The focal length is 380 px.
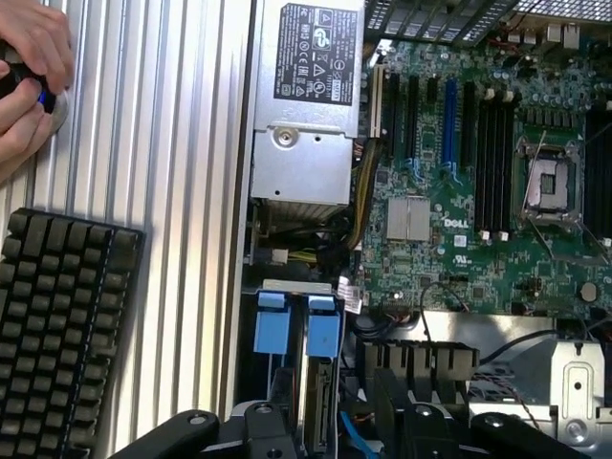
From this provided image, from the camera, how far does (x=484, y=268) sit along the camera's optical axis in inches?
15.32

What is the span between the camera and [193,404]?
1.268 feet

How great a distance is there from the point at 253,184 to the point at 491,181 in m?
0.28

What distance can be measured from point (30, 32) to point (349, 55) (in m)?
0.31

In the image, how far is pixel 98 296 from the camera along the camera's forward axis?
0.35 meters

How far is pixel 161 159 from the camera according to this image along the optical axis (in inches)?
15.48

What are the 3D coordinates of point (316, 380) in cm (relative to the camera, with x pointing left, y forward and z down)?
(-0.7, 24.6, 9.6)

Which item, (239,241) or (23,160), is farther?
(23,160)

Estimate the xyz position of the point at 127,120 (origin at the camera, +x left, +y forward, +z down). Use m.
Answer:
(0.186, 0.392, -0.119)

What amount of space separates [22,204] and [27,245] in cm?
5.9

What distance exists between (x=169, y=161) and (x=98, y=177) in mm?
74

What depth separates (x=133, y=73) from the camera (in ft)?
1.29

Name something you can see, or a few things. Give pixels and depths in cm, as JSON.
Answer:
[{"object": "black keyboard", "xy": [57, 335], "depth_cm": 34.4}]

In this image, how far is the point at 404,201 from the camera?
1.238 feet

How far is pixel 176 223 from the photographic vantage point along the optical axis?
392mm

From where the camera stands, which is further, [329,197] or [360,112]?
[360,112]

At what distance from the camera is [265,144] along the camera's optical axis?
0.767 ft

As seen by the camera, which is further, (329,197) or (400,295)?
(400,295)
